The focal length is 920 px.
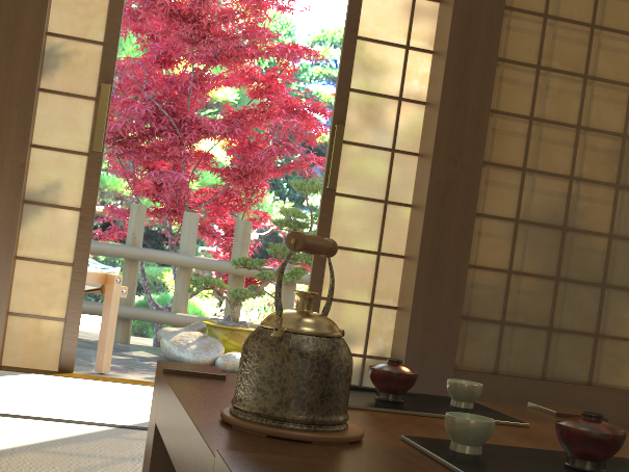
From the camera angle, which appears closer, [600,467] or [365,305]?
[600,467]

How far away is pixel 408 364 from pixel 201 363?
6.11 feet

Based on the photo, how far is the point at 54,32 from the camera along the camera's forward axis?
13.4 feet

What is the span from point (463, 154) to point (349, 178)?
0.54 meters

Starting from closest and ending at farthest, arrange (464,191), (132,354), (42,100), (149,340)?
(42,100) < (464,191) < (132,354) < (149,340)

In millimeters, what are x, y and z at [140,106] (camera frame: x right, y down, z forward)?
(-1395, -1037, 7401)

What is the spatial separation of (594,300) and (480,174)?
2.94ft

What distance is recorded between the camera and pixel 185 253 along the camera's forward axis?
267 inches

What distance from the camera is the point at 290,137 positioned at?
35.1 ft

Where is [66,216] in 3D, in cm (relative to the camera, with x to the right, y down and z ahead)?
(-111, -9, 409)

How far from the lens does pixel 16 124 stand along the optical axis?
151 inches

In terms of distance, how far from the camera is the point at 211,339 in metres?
5.95

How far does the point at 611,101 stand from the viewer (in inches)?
183

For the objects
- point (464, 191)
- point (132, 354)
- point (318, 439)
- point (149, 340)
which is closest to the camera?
point (318, 439)

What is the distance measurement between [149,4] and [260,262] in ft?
6.48

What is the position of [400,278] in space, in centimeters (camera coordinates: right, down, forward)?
(42, 21, 448)

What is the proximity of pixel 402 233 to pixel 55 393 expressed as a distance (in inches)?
73.4

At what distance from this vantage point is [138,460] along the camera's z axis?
99.1 inches

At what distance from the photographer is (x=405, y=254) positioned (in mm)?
4451

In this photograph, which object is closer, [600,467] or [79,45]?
[600,467]

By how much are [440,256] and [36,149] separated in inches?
74.5

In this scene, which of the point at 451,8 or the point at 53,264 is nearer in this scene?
the point at 53,264

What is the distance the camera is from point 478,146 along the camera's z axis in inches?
172
